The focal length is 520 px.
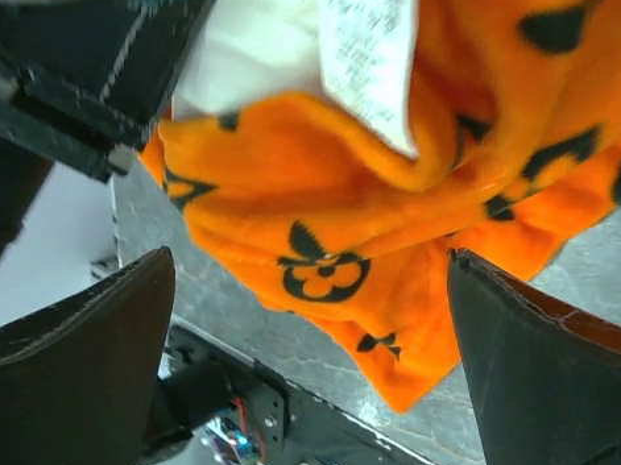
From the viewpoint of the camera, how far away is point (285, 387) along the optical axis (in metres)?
0.506

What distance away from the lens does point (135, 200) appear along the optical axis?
640 mm

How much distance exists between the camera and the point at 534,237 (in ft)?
0.971

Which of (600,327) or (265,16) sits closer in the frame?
(600,327)

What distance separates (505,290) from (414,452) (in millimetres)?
346

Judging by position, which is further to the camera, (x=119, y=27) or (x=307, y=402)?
(x=307, y=402)

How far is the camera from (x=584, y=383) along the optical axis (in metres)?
0.077

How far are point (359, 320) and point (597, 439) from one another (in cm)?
27.4

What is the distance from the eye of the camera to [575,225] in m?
0.280

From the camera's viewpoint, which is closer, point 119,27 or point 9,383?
point 9,383

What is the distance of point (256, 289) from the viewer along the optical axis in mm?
319

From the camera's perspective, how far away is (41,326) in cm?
9.2

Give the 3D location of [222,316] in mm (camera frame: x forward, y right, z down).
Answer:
(557, -95, 90)

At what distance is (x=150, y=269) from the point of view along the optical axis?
131 mm

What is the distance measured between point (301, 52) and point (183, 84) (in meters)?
0.057

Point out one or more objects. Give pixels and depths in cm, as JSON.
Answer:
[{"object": "pillowcase", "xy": [513, 63], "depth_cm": 16.5}]

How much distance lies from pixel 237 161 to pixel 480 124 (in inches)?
4.11

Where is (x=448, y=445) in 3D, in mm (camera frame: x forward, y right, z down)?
(389, 103, 159)
